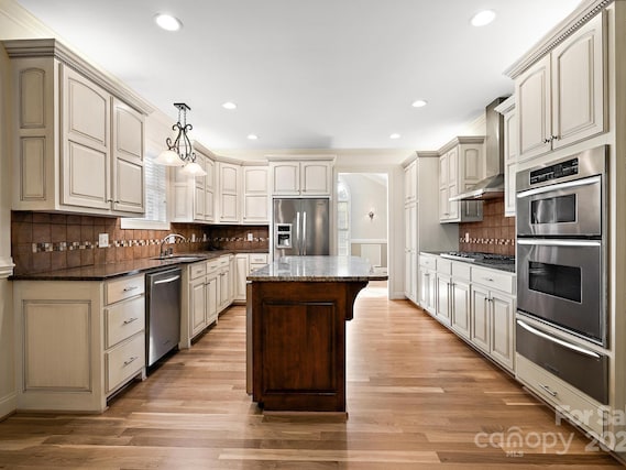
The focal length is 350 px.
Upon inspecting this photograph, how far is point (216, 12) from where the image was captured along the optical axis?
2.41 metres

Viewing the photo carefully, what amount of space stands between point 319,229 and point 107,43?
11.5 ft

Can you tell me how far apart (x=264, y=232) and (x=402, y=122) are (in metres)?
2.99

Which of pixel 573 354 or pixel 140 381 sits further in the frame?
pixel 140 381

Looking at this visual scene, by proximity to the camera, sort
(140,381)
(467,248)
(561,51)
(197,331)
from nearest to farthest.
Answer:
(561,51)
(140,381)
(197,331)
(467,248)

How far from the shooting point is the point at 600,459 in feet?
6.01

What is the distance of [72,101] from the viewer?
7.87 ft

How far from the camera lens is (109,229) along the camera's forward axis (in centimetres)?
334

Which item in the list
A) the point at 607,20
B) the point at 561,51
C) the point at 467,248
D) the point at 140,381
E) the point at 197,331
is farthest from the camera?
the point at 467,248

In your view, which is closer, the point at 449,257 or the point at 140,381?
the point at 140,381

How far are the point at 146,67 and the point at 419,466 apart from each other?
12.1 ft

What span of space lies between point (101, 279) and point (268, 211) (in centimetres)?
348

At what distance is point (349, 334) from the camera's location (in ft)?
13.3

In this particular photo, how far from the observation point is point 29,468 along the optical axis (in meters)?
1.80

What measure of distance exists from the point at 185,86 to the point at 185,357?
8.97 feet

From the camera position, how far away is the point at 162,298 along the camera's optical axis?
3164 mm

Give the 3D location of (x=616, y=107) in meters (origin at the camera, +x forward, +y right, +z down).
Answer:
(1.73, 1.53, -0.64)

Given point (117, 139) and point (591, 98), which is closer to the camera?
point (591, 98)

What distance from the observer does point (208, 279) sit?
13.9ft

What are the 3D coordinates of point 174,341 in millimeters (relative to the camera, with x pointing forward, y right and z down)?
(3442, -1366, 1051)

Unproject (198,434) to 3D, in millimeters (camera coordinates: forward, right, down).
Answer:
(2084, -683, 1189)

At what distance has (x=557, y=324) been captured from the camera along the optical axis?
2120 millimetres

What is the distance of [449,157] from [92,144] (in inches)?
163
